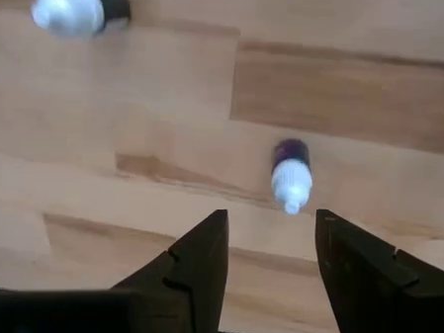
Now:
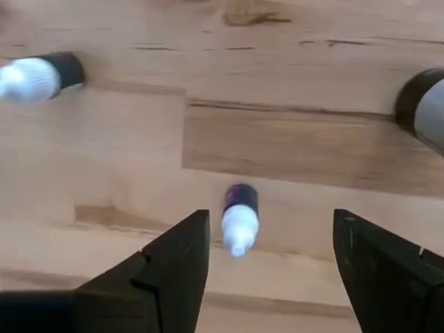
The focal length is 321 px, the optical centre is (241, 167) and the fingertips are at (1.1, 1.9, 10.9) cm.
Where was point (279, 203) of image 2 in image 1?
[334, 161]
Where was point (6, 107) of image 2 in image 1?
[48, 45]
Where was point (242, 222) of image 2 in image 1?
[294, 179]
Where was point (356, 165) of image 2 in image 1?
[427, 124]
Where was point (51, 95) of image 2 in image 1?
[97, 28]
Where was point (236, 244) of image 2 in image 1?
[290, 201]
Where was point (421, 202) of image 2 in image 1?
out of view
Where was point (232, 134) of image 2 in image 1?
[288, 83]
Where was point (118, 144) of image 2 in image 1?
[162, 90]
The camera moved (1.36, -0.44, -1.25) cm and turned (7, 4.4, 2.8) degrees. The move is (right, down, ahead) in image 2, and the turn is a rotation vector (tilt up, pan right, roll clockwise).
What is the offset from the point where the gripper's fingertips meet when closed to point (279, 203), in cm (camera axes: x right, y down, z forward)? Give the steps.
Same point in image 1: (334, 161)
Lens distortion: small
With the camera's turn undone = (334, 161) rotated by (-7, -4.4, -2.8) degrees = (309, 196)
Shift in x = 309 - 279 = 30 px
Pixels from centre = 309 - 241 = 68 px
Depth = (focal length * move right - pixels from centre * move ahead) / shift = (321 * 1.36 - 68 * (-1.25)) / 30 = (436.56 - (-85)) / 30 = 521.56 / 30 = 17.4 cm
Right of the camera = (x - centre x) * depth / focal length = (279 - 241) * 17.4 / 321 = 2.1 cm
Down from the camera = (y - centre y) * depth / focal length = (203 - 167) * 17.4 / 321 = 2.0 cm
Offset = (right, down, depth) - fingertips = (2.1, 2.0, 17.4) - (1.1, 1.9, 10.9) = (1.0, 0.1, 6.5) cm
Would closing now pinch that exact spot? no
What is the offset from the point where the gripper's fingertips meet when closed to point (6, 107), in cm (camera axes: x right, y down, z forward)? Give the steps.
Same point in image 1: (48, 45)
Lens distortion: small
With the camera's turn undone = (48, 45) rotated by (-7, -4.4, -2.8) degrees = (16, 93)
Shift in y = 93 - 107 = -14 px
Pixels from centre = 93 - 167 = -74 px
Depth = (focal length * move down - pixels from centre * move ahead) / shift = (321 * (-0.44) - (-74) * (-1.25)) / (-14) = (-141.24 - 92.5) / (-14) = -233.74 / (-14) = 16.7 cm
Right of the camera ~ -12.4 cm
Down from the camera ~ -3.2 cm
Offset = (right, down, depth) - fingertips = (-12.4, -3.2, 16.7) - (1.1, 1.9, 10.9) = (-13.5, -5.1, 5.8) cm
Would closing now pinch that exact spot? no
